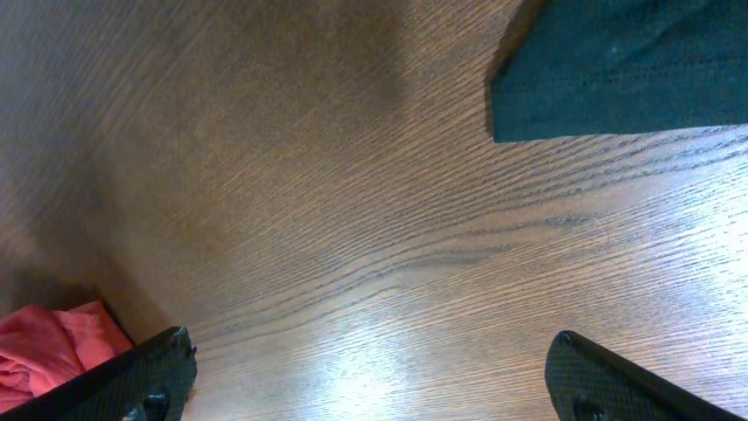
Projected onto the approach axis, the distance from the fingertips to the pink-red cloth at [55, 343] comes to 15.6 cm.
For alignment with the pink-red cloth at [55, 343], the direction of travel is left.
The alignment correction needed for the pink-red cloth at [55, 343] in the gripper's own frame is 25.5 cm to the left and 15.2 cm down.
